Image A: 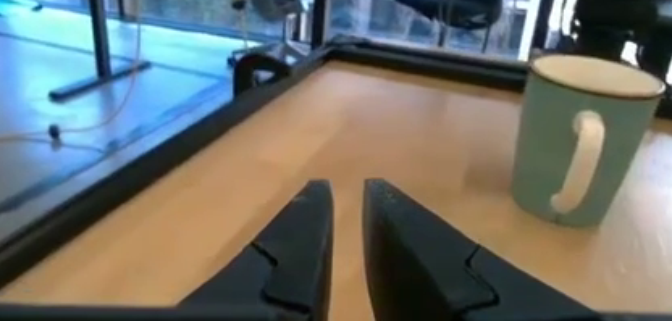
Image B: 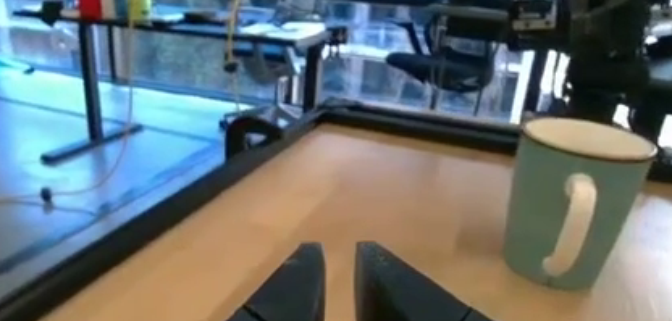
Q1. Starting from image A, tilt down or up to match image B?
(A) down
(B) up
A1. B

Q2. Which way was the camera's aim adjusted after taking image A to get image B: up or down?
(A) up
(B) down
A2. A

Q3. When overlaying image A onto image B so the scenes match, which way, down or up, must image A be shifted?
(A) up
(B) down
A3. B

